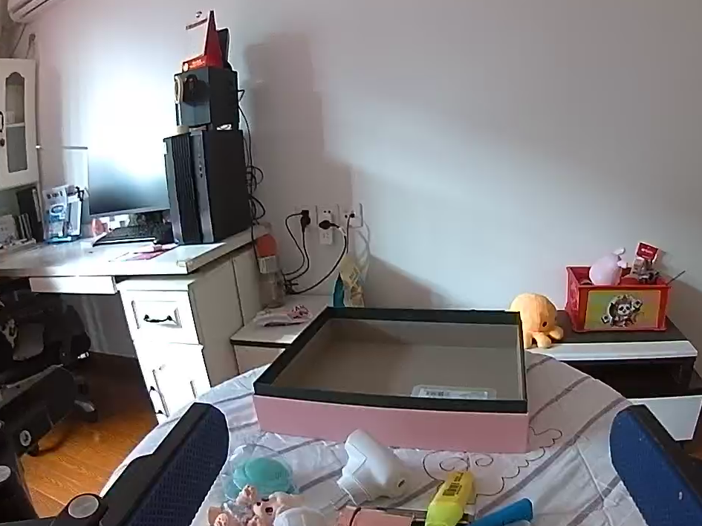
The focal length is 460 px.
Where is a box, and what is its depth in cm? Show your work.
Position in the image: (417, 379)
Opposite edges: (261, 376), (525, 382)
Apparent size = sqrt((525 - 261)**2 + (382 - 376)**2) = 264 px
Physical size ~ 30.3 cm
Depth = focal length * physical size / apparent size = 460 * 30.3 / 264 = 52.8 cm
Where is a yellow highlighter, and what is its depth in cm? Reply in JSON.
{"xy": [455, 492], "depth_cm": 33.0}
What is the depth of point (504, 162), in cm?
148.8
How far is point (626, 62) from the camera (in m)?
1.338
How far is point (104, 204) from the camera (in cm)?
157.2
